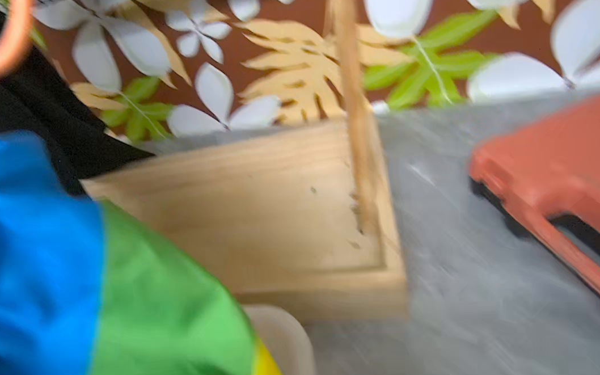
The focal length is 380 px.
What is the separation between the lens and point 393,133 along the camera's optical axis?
564 millimetres

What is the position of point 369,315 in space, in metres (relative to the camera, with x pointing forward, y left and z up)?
(0.366, -0.062, -0.112)

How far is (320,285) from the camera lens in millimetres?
346

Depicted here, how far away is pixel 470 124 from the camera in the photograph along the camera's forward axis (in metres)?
0.54

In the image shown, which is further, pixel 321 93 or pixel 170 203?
pixel 321 93

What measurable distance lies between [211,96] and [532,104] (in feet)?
1.53

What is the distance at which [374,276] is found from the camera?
0.34m

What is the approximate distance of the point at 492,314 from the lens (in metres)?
0.36

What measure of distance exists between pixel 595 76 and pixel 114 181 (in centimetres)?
68.1

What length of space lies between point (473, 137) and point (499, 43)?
0.412ft

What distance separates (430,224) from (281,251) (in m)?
0.16

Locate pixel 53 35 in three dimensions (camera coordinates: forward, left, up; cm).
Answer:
(62.0, 43.4, 25.0)

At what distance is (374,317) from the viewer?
36.7 cm

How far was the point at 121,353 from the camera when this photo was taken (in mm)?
132

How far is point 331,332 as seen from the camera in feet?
1.21

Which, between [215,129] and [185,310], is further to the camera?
[215,129]

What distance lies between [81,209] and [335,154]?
1.374 ft

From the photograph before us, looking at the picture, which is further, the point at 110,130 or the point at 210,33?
the point at 110,130

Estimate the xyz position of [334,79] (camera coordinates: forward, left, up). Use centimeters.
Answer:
(61.2, -4.8, 15.4)

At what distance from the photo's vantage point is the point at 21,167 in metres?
0.13

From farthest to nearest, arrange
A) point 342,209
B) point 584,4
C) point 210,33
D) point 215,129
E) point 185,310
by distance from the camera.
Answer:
point 215,129, point 210,33, point 584,4, point 342,209, point 185,310

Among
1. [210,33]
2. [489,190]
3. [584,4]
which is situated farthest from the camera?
[210,33]
